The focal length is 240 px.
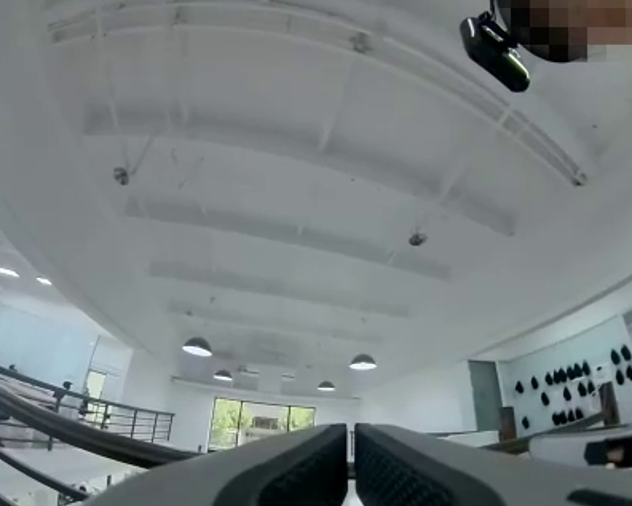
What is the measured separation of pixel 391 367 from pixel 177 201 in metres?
5.601

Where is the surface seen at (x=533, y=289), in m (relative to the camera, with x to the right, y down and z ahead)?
(3.052, 0.392, 2.588)

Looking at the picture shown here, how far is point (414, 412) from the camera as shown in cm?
438.1

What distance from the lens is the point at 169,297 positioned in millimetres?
5068

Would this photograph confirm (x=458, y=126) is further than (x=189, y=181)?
No

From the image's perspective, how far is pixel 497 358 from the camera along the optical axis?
12.601 ft

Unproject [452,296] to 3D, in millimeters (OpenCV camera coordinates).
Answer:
(2589, 756, 4093)

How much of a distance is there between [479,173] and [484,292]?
2.084 metres

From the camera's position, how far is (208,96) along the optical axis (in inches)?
88.74

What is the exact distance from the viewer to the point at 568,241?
2.238 meters

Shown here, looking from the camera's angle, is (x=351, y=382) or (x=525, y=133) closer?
(x=525, y=133)

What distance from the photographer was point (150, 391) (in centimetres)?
488.7

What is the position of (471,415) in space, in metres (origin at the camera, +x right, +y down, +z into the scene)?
(2.833, 2.911, 3.206)

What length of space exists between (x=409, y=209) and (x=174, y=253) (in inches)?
156.43

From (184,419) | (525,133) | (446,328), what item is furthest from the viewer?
(184,419)

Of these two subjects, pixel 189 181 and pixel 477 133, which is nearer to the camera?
pixel 477 133

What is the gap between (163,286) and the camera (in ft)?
15.623

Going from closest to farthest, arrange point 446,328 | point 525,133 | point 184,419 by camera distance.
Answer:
point 525,133, point 446,328, point 184,419

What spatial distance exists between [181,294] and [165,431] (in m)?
4.041

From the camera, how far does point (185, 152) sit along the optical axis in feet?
9.162

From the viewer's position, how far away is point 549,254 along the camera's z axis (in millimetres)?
2475

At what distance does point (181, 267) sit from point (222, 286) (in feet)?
2.980

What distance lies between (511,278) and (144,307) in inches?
280.00
